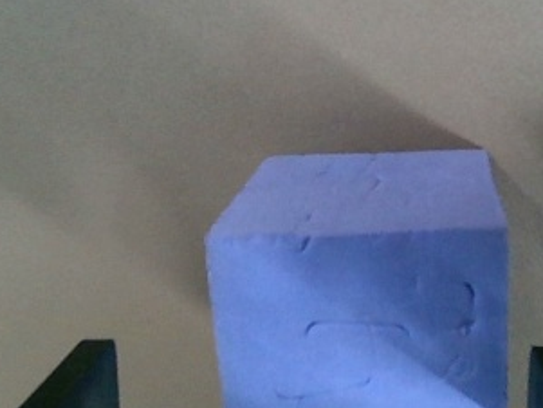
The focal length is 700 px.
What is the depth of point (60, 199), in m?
0.209
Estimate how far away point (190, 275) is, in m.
0.210
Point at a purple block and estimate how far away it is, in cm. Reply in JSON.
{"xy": [365, 316], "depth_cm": 14.3}
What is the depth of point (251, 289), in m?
0.144
